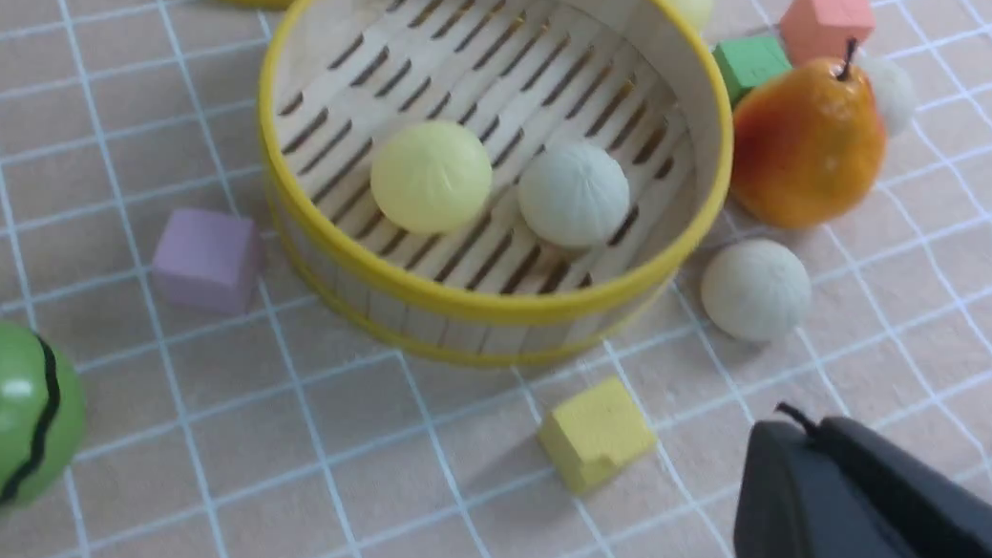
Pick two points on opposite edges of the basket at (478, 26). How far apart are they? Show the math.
Actual size ≈ 21.2 cm
Edges: (266, 158), (731, 133)
Size in the image = √((731 - 266)² + (158 - 133)²) = 466 px
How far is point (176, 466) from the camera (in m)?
0.36
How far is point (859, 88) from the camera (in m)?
0.40
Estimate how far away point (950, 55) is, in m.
0.55
